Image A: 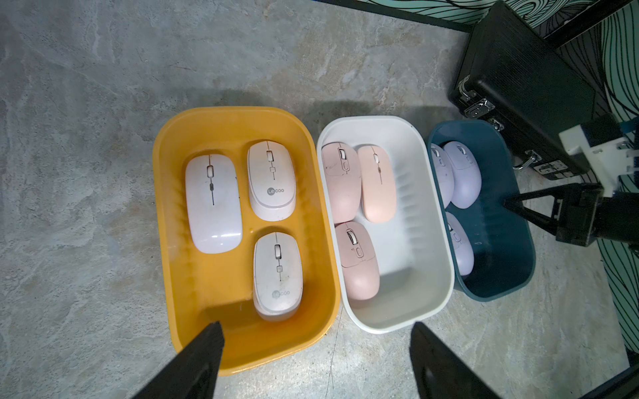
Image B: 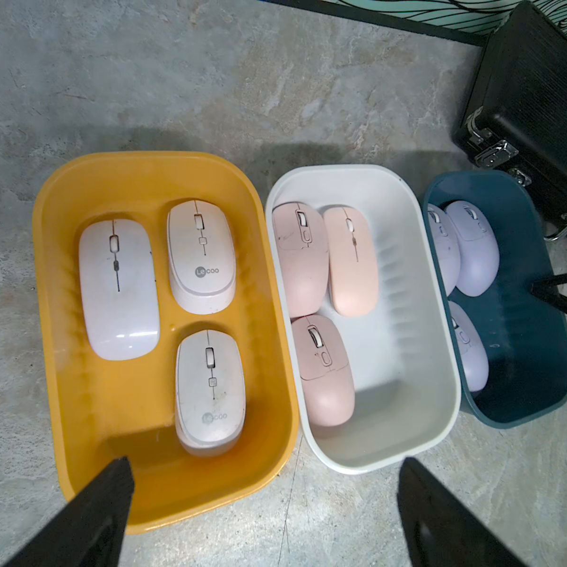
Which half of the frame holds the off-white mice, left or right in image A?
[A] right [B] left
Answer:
[B] left
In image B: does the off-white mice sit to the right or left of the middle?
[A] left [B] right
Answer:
[A] left
